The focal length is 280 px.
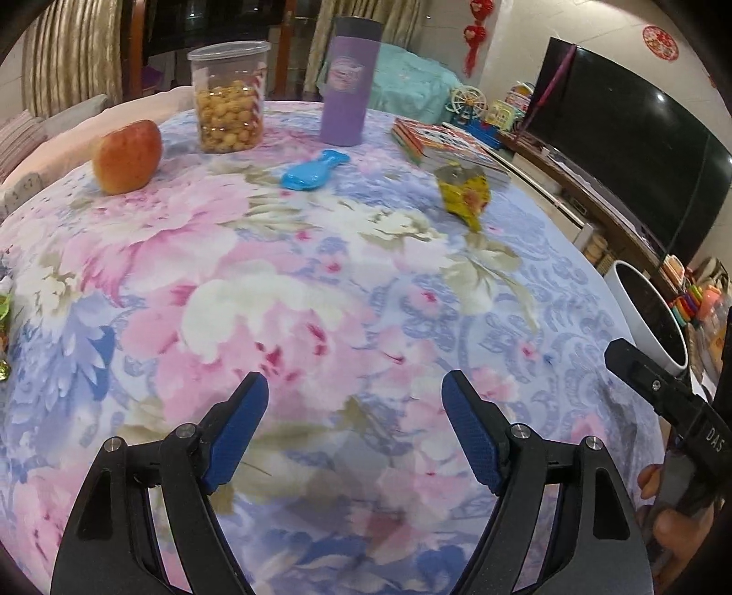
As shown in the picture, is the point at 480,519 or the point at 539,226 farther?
the point at 539,226

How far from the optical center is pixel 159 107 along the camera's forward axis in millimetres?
1016

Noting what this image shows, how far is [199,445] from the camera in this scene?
0.06m

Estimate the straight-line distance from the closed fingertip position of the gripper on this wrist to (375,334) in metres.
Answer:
0.04

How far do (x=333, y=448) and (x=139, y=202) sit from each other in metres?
0.27

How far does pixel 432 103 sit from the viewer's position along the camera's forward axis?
4.789ft

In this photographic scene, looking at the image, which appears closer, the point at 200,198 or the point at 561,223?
the point at 200,198

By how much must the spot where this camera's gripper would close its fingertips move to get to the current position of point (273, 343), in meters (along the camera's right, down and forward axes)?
(-0.042, -0.013, 0.015)

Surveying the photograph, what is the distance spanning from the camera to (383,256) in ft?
0.65

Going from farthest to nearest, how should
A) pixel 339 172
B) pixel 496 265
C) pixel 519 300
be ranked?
pixel 339 172, pixel 496 265, pixel 519 300

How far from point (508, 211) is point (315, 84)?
2.36 m

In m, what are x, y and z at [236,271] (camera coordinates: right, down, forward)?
(-0.074, -0.019, 0.169)

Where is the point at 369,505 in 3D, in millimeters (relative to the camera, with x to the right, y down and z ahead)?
(7, 88, 99)

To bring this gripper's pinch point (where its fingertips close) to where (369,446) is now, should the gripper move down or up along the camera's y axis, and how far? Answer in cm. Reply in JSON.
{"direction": "down", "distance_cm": 3.2}

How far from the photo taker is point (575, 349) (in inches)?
6.91

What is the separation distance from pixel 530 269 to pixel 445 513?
219mm

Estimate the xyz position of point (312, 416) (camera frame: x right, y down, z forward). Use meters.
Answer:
(-0.018, 0.053, 0.123)

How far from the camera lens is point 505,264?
222 millimetres

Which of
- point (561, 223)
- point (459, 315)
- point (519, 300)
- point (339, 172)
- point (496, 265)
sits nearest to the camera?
point (459, 315)

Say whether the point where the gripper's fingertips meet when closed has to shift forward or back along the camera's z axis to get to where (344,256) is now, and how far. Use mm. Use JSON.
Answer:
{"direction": "forward", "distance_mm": 60}

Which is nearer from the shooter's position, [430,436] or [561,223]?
[430,436]

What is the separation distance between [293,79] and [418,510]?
2.81 metres

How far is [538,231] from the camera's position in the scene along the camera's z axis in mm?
291

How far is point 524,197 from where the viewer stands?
0.37 m

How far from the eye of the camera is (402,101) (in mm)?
1415

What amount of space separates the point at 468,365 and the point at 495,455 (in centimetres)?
9.4

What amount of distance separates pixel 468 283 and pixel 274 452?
0.17 meters
